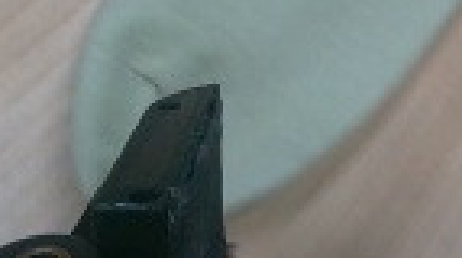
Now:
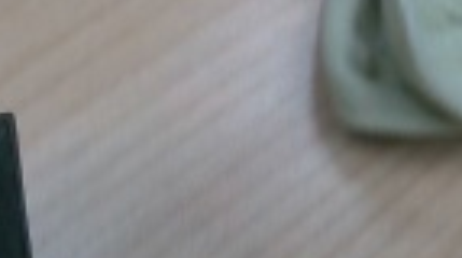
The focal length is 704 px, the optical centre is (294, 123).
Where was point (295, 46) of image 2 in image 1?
[33, 132]
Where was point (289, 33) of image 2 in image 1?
[26, 120]
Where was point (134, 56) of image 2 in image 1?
out of view
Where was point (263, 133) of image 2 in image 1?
[6, 229]
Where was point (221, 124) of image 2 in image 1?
out of view
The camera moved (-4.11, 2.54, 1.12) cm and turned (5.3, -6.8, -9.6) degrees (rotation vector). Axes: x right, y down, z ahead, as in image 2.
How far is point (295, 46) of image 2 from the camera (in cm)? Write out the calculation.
Same point in image 1: (33, 132)
Lens distortion: small
Without the rotation = (33, 132) rotated by (-5.3, 6.8, 9.6) degrees = (120, 160)
Shift in x = 120 - 295 = -175 px
Pixels from centre = 120 - 294 = -174 px
Depth = (focal length · move right - pixels from centre · move ahead) / shift = (704 · (-4.11) - (-174) · 1.12) / (-175) = (-2893.44 - (-194.88)) / (-175) = -2698.56 / (-175) = 15.4 cm
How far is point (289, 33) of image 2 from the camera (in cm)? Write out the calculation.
Same point in image 1: (26, 120)
Lens distortion: small
Without the rotation = (26, 120) rotated by (-5.3, 6.8, 9.6) degrees = (116, 148)
Shift in x = 116 - 289 = -173 px
Pixels from centre = 116 - 294 = -178 px
Depth = (focal length · move right - pixels from centre · move ahead) / shift = (704 · (-4.11) - (-178) · 1.12) / (-173) = (-2893.44 - (-199.36)) / (-173) = -2694.08 / (-173) = 15.6 cm
